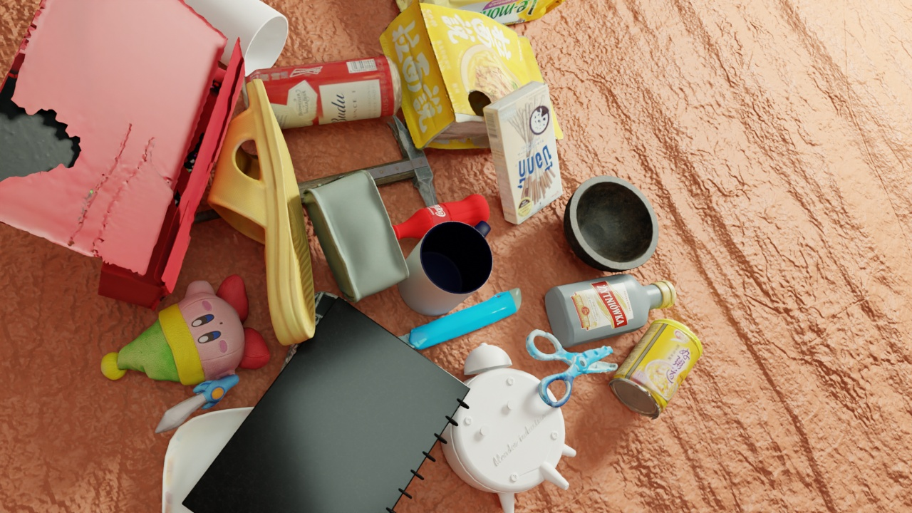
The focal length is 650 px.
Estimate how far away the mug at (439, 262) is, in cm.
71.0
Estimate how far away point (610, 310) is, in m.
0.76
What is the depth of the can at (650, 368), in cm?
76.5
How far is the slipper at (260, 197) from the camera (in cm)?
63.5
